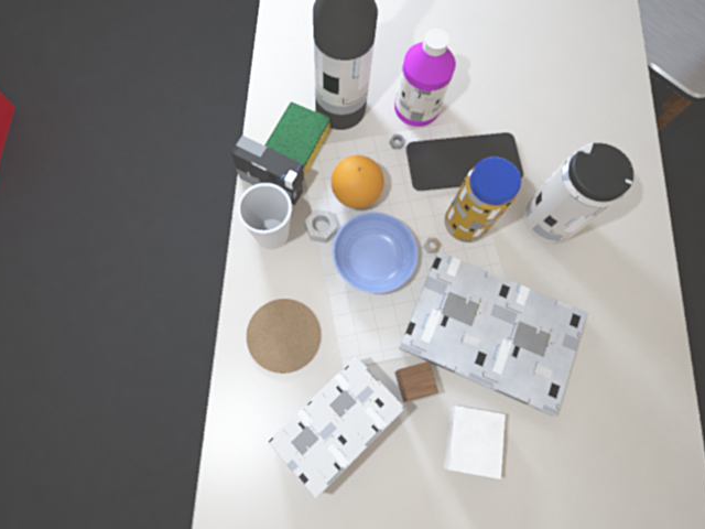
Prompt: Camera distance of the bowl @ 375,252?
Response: 68.5 centimetres.

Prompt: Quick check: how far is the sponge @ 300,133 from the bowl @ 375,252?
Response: 19.7 centimetres.

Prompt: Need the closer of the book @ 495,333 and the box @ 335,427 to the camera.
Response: The box.

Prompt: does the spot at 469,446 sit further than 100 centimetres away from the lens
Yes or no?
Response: No.

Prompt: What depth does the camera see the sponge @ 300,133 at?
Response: 70.3 centimetres.

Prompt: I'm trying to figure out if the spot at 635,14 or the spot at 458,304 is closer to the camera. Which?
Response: The spot at 458,304.

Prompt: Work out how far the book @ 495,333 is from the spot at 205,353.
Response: 107.3 centimetres.

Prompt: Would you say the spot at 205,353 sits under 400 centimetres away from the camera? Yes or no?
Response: Yes.

